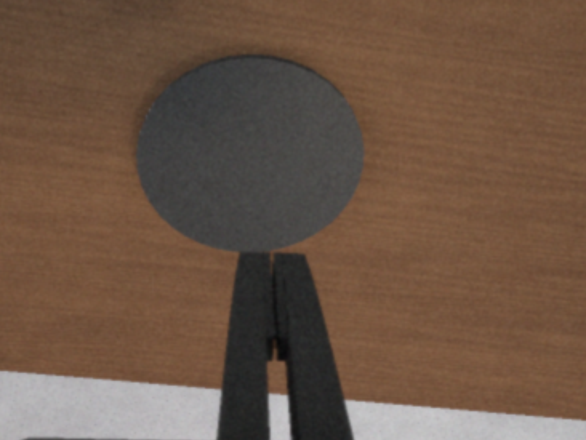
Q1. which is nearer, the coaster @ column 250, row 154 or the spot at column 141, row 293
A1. coaster @ column 250, row 154

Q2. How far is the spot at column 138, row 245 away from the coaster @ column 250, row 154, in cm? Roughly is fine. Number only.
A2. 7

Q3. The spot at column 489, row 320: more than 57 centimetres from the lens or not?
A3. No

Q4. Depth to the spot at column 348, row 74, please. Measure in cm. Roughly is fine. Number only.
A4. 19

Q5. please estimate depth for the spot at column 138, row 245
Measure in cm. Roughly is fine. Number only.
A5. 23

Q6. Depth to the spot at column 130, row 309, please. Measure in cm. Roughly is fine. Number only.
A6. 25

